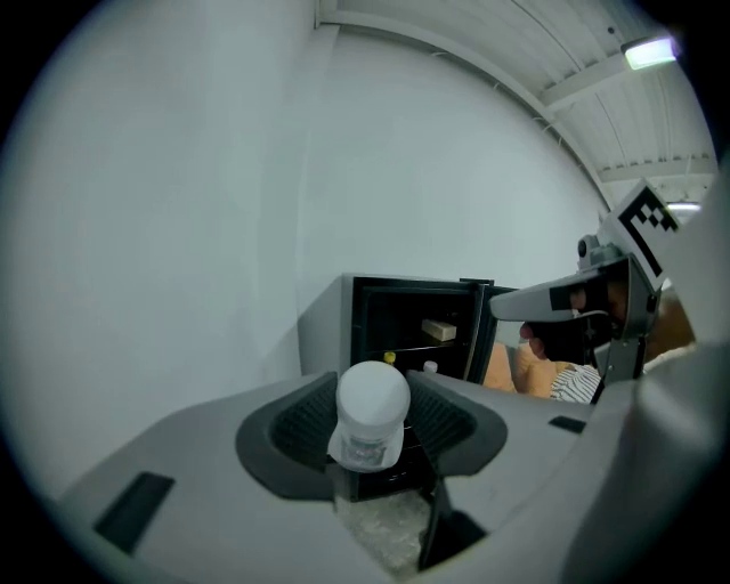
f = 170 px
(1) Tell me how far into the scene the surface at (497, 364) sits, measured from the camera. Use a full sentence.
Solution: The camera is separated from the surface at (497, 364) by 71.8 cm.
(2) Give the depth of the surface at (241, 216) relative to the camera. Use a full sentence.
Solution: Along the camera's viewing axis, the surface at (241, 216) is 43.7 cm out.
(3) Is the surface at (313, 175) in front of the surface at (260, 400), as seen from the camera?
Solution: No.
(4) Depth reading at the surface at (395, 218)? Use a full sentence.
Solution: In camera coordinates, the surface at (395, 218) has a depth of 72.3 cm.
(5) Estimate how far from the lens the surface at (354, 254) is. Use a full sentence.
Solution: Judging by eye, the surface at (354, 254) is 70.8 cm from the camera.
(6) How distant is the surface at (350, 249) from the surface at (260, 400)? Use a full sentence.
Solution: The straight-line distance between the surface at (260, 400) and the surface at (350, 249) is 67.7 cm.
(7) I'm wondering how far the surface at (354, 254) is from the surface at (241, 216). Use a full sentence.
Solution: From the surface at (241, 216) to the surface at (354, 254) it is 43.7 cm.
